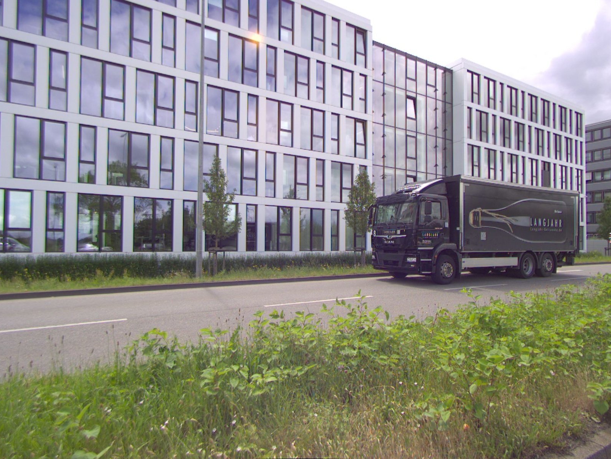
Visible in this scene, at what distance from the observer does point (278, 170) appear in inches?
1019

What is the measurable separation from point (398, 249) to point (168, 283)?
296 inches

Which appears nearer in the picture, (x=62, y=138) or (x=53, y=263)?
(x=53, y=263)

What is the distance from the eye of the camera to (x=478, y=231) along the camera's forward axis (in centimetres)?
1287

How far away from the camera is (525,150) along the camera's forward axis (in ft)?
139

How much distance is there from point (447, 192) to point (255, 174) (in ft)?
48.4

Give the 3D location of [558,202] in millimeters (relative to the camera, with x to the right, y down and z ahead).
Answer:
(10375, -1055, 15480)

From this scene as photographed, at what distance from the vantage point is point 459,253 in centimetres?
1299

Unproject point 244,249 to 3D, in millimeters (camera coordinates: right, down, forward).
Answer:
(-3987, 1247, 24427)

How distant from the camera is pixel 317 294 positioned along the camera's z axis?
30.2 ft

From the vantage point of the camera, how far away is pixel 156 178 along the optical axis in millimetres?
21696

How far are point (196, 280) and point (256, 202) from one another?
47.5 feet

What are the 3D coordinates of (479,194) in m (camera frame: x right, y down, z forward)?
(5.95, -1.14, 12.89)

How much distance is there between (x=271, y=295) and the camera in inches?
356

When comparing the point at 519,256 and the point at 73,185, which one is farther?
the point at 73,185

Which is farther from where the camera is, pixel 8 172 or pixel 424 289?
pixel 8 172

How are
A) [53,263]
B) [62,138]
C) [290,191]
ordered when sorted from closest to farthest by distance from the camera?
[53,263], [62,138], [290,191]

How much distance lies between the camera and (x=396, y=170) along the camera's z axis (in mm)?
34126

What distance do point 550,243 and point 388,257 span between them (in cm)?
719

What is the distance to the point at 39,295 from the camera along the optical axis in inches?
348

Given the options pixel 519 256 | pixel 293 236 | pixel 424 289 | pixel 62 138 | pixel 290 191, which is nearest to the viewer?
pixel 424 289

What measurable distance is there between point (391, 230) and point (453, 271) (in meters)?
2.36

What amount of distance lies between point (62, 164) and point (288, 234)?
13832mm
